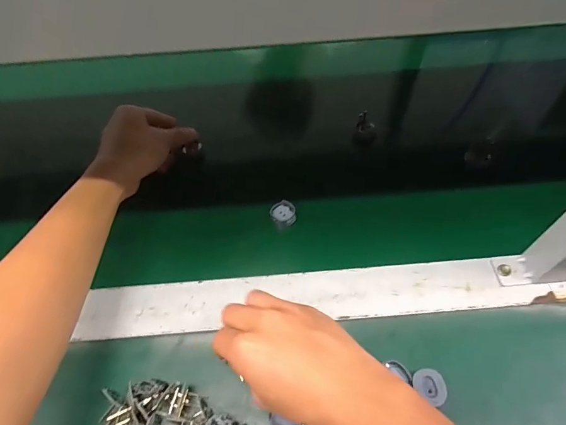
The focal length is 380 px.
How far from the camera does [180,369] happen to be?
33.7 centimetres

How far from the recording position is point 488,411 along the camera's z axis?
302mm

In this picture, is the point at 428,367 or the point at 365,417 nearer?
the point at 365,417

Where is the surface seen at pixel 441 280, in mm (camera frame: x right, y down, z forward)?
(151, 65, 366)

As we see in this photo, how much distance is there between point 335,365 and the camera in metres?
0.241

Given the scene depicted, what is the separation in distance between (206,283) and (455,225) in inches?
11.43

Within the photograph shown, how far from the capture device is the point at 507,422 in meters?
0.299

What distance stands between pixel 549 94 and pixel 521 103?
0.053 meters

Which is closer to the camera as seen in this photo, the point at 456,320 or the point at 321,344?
the point at 321,344

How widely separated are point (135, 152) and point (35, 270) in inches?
6.04

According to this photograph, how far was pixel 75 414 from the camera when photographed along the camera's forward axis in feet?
1.059

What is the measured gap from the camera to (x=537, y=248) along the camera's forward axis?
353 millimetres

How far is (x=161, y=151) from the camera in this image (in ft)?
1.308

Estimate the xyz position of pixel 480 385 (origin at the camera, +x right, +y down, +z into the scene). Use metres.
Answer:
(0.162, 0.142, 0.315)

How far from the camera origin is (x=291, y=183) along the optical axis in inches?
25.41

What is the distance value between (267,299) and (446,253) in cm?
26.1

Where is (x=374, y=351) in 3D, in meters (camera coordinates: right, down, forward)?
(0.080, 0.121, 0.335)

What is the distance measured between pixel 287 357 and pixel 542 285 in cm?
26.9

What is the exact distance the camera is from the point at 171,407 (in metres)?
0.315

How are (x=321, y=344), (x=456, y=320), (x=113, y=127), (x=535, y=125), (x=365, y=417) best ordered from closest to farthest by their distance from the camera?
(x=365, y=417) → (x=321, y=344) → (x=456, y=320) → (x=113, y=127) → (x=535, y=125)

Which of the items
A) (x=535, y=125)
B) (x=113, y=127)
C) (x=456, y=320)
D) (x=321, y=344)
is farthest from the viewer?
(x=535, y=125)

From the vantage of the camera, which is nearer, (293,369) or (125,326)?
(293,369)

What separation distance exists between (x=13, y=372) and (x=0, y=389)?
0.010 meters
